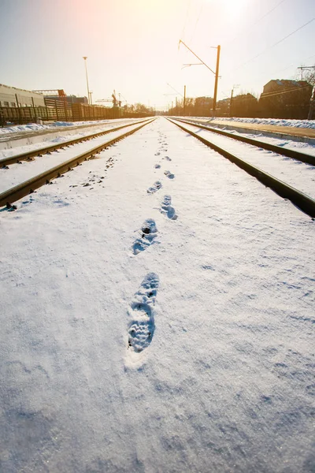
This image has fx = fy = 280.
Input: Along the viewing direction, how far away is the footprint in snow at (x=142, y=314)?
a) 225 mm
b) 1532 mm
c) 426 mm
d) 808 mm
Output: d
